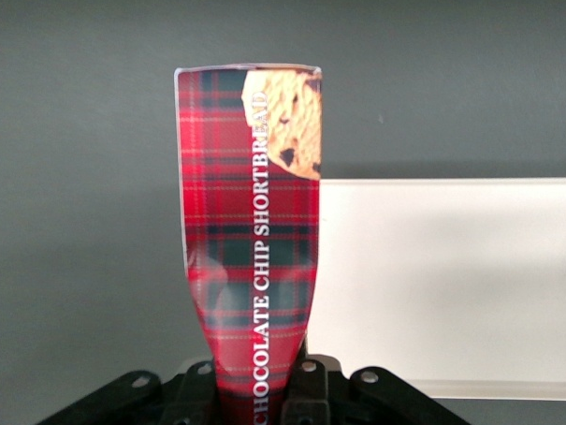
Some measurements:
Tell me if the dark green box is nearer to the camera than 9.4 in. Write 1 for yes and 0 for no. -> I'd need a view that shows the dark green box, and this one doesn't.
What is the true 3D distance from pixel [211, 53] to pixel [78, 315]? Tell me briefly. -> Looks like 13.9 in.
Point to the red cookie box. -> [253, 241]
